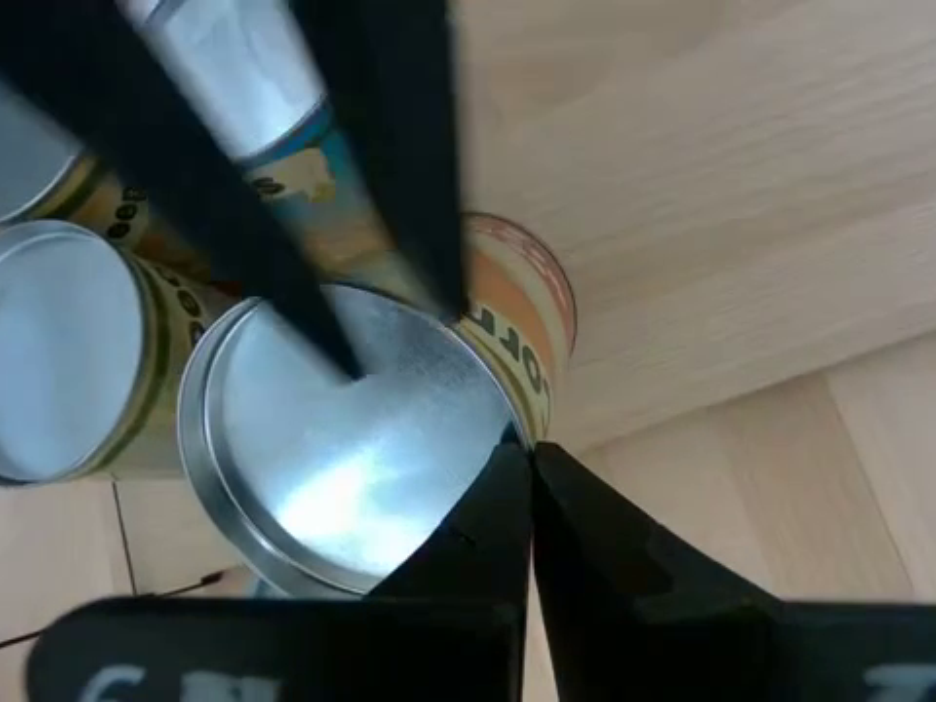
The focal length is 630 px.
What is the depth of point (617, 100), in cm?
23.8
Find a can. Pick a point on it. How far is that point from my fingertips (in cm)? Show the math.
Where the fingertips would meet: at (524, 468), depth ~ 11.0 cm
Can: at (63, 324), depth ~ 16.2 cm
Ahead = object depth - fingertip depth = 16.2 - 11.0 = 5.2 cm
Right of the fingertips ~ -11.4 cm
Down from the fingertips ~ -2.8 cm
Distance = sqrt(ahead**2 + right**2 + down**2) = sqrt(5.2**2 + (-11.4)**2 + (-2.8)**2) = 12.8 cm
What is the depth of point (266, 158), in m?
0.161
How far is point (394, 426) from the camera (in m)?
0.125
